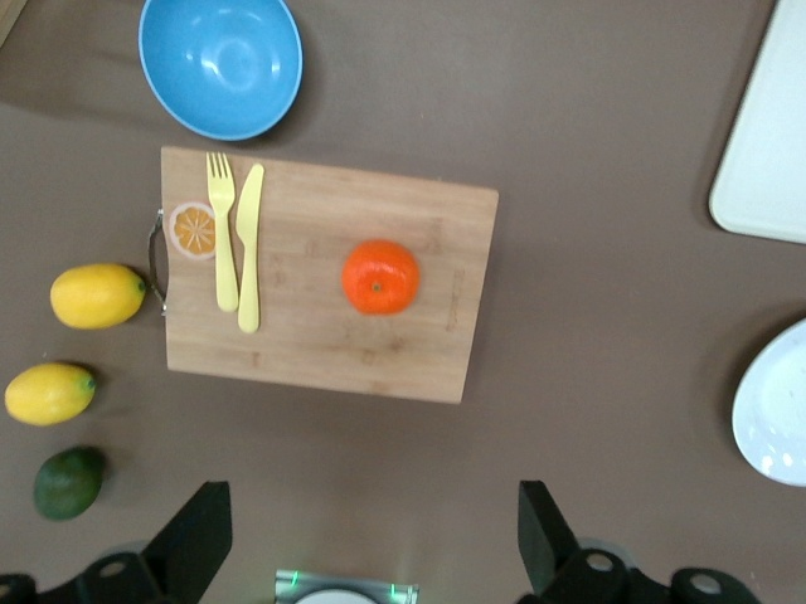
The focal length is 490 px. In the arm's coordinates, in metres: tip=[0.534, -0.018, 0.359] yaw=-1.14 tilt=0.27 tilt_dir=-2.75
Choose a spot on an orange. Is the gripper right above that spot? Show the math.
Orange: pixel (382, 271)
Going straight down, the gripper lands at: (398, 258)
Gap right in the picture ~ -0.015 m
Gap up in the picture ~ -0.009 m
Picture right, in the arm's axes = (cos(yaw), sin(yaw)) = (cos(-1.14), sin(-1.14)) = (0.418, -0.909)
Picture up, in the arm's axes = (-sin(yaw), cos(yaw)) = (0.909, 0.418)
Move = gap right * picture right + gap up * picture up = -0.015 * (0.418, -0.909) + (-0.009) * (0.909, 0.418) = (-0.014, 0.010) m
Target = tip + move = (0.534, -0.018) + (-0.014, 0.010) = (0.520, -0.008) m
Distance to move = sqrt((-0.014)**2 + 0.010**2) = 0.017 m
Lined up (within 0.02 m)? 0.017 < 0.02, so yes
